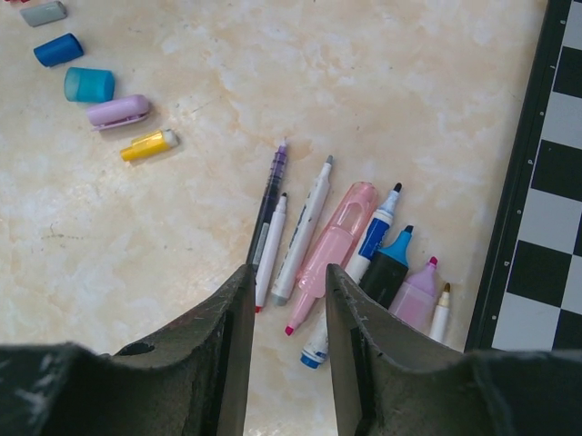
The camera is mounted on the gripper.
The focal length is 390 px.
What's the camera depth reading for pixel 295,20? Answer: roughly 30.9 centimetres
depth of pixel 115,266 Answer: roughly 28.9 centimetres
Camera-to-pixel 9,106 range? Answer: roughly 31.5 centimetres
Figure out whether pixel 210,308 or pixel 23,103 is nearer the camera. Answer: pixel 210,308
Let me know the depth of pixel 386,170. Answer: roughly 28.5 centimetres
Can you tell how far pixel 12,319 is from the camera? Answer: roughly 28.9 centimetres
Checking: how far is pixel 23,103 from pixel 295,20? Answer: roughly 22.5 centimetres
